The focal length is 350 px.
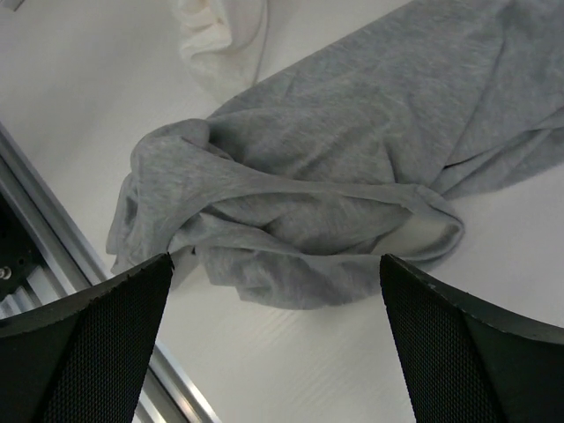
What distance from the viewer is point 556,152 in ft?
0.79

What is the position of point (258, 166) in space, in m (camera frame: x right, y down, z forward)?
(-0.020, -0.040, 0.290)

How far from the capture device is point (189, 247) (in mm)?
310

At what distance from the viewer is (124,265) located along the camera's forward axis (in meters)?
0.27

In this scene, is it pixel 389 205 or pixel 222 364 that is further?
pixel 222 364

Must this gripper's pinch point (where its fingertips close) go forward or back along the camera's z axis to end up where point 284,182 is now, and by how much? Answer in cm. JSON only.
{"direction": "forward", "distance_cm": 9.9}

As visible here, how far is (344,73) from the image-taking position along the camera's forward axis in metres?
0.29

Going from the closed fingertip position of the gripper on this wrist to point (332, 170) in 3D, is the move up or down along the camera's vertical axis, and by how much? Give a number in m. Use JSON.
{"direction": "up", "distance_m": 0.054}

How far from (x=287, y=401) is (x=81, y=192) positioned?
0.936 ft

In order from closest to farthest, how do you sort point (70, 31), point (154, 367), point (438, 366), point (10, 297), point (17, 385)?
point (17, 385)
point (438, 366)
point (154, 367)
point (10, 297)
point (70, 31)

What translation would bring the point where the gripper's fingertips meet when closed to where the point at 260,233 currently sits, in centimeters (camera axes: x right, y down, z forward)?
(-1.2, -0.7, 10.3)

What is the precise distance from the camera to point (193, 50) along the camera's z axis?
307mm

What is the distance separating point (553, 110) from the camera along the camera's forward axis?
22.9 cm

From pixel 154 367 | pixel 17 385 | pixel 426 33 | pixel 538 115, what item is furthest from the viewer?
pixel 154 367

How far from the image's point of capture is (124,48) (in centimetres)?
36.6

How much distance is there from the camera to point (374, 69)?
0.29 m

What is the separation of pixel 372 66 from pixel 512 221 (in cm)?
16.4

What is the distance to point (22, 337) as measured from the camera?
6.5 centimetres

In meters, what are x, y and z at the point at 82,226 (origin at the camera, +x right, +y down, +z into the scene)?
(-0.203, 0.013, 0.349)

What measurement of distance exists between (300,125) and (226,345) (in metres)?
0.19

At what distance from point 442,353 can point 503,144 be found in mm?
204

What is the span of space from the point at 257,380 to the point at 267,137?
0.654 ft

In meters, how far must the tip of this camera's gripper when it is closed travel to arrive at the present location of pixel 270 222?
0.12

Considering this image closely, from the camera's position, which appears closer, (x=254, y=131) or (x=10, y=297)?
(x=254, y=131)

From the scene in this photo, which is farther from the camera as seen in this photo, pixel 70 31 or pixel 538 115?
pixel 70 31

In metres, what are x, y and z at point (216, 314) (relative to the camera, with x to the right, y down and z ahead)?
(-0.056, 0.086, 0.297)
